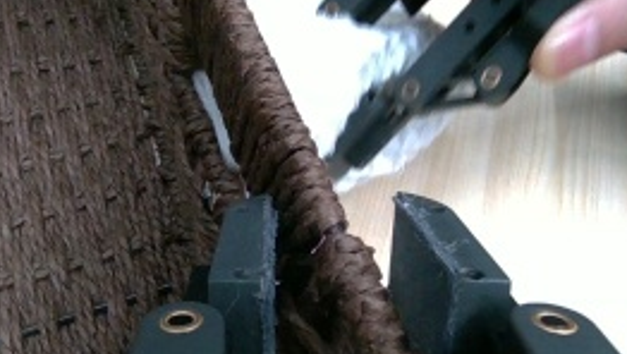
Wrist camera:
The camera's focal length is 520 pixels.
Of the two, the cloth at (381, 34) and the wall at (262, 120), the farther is the cloth.
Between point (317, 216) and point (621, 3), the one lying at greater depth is point (621, 3).
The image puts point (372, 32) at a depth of 6.7 in.
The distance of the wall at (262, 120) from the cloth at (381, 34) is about 2.9 in.
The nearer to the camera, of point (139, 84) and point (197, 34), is point (197, 34).
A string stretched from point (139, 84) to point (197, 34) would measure 3.3 in.
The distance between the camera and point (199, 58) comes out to 6.7 in.
